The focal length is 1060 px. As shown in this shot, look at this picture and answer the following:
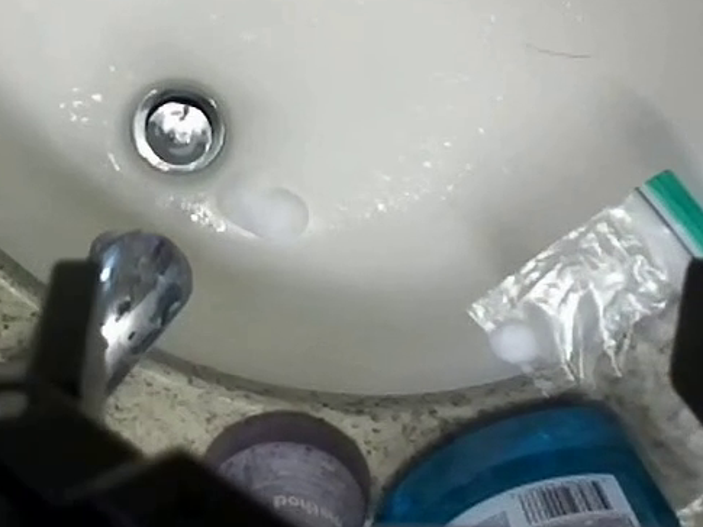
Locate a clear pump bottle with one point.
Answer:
(297,468)

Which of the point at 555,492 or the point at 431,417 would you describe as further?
the point at 431,417

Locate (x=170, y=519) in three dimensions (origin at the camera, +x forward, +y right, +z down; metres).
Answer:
(0.091, -0.015, 0.022)

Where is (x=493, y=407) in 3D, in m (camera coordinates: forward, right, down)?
(0.498, 0.061, 0.064)

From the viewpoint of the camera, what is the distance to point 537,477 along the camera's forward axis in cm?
45.0

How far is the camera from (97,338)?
0.460 feet

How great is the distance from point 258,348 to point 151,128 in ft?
0.378

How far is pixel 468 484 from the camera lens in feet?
1.501

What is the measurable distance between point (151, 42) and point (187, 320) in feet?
0.424

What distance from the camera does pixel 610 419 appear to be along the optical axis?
48.2 centimetres

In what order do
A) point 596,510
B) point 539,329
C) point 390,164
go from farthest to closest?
point 539,329 > point 390,164 > point 596,510

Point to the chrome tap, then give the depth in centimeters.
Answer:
[142, 290], 39.2 centimeters

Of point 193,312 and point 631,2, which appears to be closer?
point 631,2

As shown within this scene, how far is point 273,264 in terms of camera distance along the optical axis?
1.557 ft

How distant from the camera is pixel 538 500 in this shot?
0.439 meters

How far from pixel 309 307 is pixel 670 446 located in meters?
0.172

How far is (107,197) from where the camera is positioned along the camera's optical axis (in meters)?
0.458

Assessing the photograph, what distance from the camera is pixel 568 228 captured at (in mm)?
474

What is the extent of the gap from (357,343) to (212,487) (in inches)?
15.75
